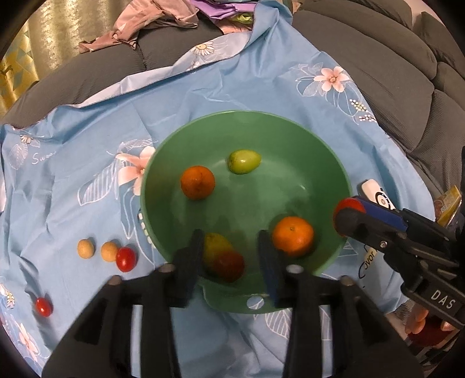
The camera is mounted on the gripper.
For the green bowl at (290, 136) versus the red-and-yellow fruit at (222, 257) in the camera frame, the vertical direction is up.
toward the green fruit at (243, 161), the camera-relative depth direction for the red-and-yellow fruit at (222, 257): farther
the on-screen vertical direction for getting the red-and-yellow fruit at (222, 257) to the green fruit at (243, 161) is up
